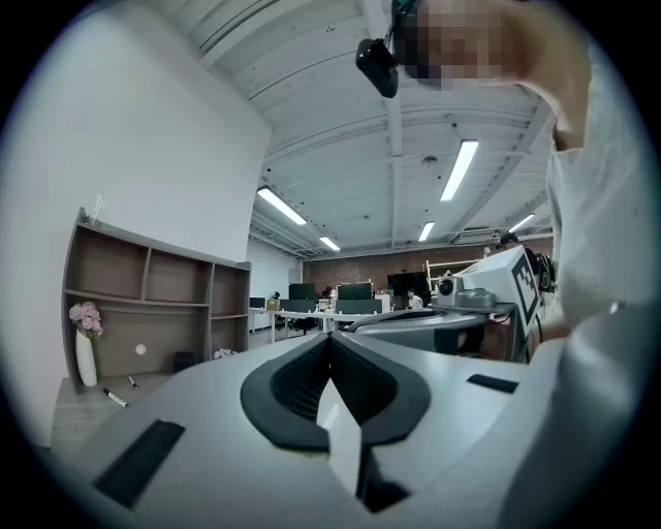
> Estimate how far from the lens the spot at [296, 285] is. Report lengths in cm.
319.3
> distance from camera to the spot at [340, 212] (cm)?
333.2
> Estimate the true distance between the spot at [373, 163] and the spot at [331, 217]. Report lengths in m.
1.888
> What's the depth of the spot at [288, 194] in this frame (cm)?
266.7
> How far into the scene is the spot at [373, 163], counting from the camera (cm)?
173.8
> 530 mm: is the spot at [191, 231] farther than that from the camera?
yes
